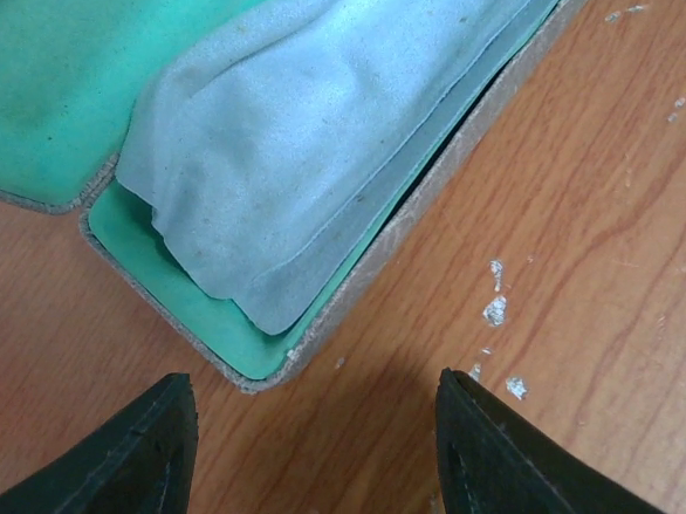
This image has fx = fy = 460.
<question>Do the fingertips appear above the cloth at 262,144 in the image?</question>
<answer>no</answer>
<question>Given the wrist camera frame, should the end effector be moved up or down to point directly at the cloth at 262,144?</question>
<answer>up</answer>
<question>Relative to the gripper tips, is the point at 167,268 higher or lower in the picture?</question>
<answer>higher</answer>
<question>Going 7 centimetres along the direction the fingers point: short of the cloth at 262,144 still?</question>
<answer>no</answer>
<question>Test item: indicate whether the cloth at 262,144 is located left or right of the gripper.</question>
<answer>left</answer>
